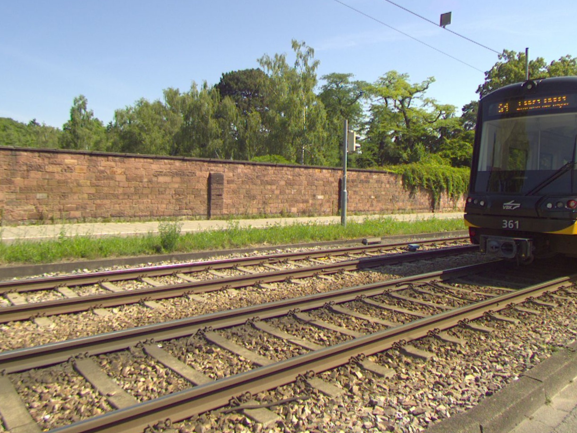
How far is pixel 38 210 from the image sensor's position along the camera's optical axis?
12.6m

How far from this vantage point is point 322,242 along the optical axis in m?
11.7

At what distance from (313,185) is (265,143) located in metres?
20.6

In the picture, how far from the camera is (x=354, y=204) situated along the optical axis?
21.7m

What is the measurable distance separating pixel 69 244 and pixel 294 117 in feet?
104

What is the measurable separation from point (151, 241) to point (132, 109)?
59899 millimetres

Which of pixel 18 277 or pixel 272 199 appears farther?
pixel 272 199

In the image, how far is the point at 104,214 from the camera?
13877 millimetres

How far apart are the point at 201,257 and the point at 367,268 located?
326 centimetres

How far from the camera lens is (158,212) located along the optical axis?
15.1 m

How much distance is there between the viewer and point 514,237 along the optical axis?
30.0ft

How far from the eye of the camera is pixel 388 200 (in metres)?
23.5

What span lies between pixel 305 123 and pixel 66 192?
2851cm

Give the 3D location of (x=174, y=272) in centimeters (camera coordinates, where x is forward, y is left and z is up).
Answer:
(797, 196, -93)

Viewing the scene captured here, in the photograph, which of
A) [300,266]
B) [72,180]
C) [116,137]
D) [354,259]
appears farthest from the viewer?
[116,137]

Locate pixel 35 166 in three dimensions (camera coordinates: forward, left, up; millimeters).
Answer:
(12507, 6959, 1305)

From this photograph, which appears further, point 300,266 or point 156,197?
point 156,197

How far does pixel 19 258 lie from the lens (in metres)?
7.38

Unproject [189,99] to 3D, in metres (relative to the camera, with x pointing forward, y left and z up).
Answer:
(48.54, 10.53, 11.94)

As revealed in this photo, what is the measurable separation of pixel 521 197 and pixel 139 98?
6182 cm

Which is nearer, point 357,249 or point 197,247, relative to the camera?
point 197,247

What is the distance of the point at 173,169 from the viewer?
605 inches

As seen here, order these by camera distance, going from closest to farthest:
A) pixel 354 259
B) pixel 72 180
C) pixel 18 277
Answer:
pixel 18 277, pixel 354 259, pixel 72 180
